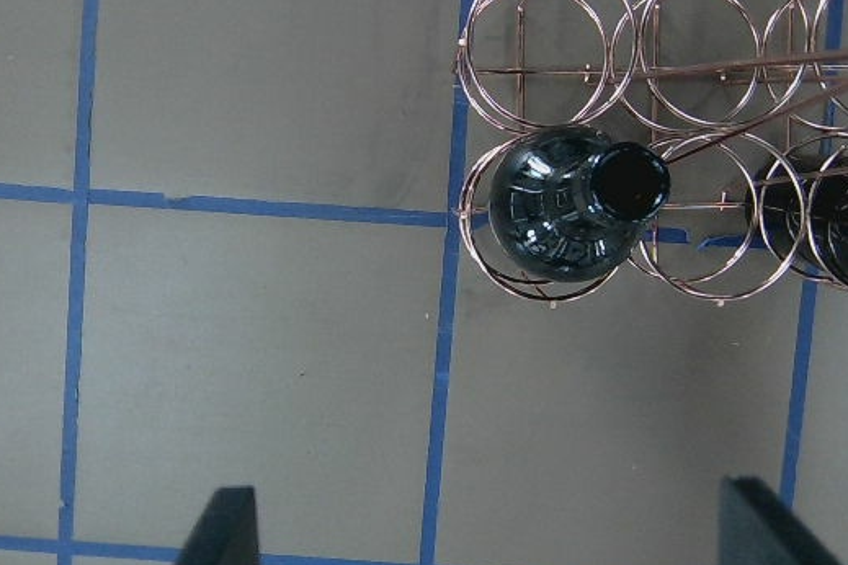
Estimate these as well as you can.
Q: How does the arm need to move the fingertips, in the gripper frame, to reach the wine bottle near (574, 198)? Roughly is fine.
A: right by 4 cm, then up by 6 cm, then forward by 12 cm
